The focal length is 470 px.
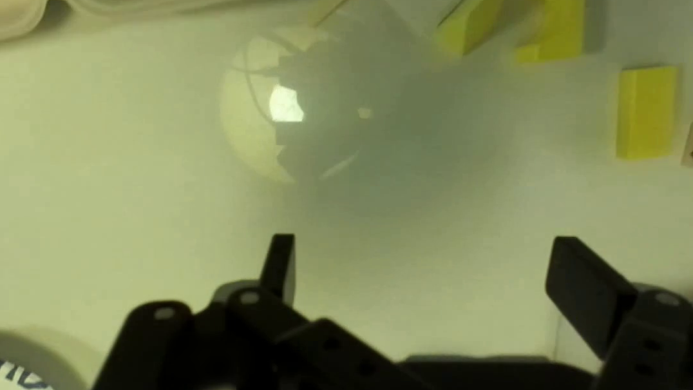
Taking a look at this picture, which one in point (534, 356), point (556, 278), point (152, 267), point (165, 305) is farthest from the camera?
point (534, 356)

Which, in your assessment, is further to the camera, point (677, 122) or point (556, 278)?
point (677, 122)

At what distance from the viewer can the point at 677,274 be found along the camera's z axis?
36.6cm

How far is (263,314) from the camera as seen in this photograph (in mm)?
108

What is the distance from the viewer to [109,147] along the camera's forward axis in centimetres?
31.2

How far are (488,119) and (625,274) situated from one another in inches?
6.44

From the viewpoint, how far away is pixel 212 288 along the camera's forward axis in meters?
0.34

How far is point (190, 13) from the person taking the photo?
0.963ft

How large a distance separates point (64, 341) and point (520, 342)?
13.64 inches

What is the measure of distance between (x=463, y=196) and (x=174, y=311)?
263mm

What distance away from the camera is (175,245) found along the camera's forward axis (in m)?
0.33

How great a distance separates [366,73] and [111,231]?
0.677 ft

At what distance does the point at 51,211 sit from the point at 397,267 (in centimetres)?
24.5

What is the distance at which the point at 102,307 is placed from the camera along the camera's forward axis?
1.112 ft

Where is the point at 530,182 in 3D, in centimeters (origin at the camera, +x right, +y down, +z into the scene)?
(13.0, -0.9, 33.9)

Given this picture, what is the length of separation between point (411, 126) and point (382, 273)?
0.356 feet

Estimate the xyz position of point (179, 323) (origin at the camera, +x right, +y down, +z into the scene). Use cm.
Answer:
(-3.7, 2.8, 10.2)

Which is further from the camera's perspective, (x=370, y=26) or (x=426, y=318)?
(x=426, y=318)

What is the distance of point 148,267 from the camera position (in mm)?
333

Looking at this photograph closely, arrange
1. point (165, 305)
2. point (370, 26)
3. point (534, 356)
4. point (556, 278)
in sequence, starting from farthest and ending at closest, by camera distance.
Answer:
point (534, 356)
point (370, 26)
point (556, 278)
point (165, 305)

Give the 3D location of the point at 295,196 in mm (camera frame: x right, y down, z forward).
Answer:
(-35, 1, 329)

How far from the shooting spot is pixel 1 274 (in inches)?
12.92
